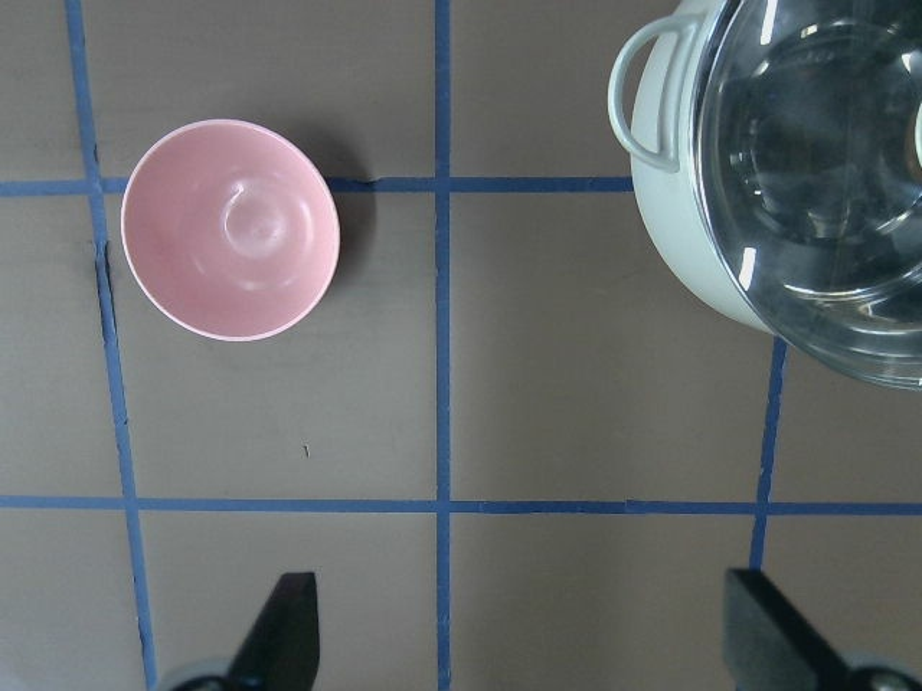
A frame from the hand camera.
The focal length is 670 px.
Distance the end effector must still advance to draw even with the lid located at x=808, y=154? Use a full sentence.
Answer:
The forward offset of the lid located at x=808, y=154 from the gripper's fingertips along the approach axis is 0.260 m.
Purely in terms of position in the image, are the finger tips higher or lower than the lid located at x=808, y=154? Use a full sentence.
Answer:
The finger tips are lower in the image.
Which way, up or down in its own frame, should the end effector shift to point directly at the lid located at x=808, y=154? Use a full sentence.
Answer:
For pointing at the lid located at x=808, y=154, the required vertical shift in gripper coordinates is up.
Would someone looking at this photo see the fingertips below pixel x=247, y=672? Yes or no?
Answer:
No.
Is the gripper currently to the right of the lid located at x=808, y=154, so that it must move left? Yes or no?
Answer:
no
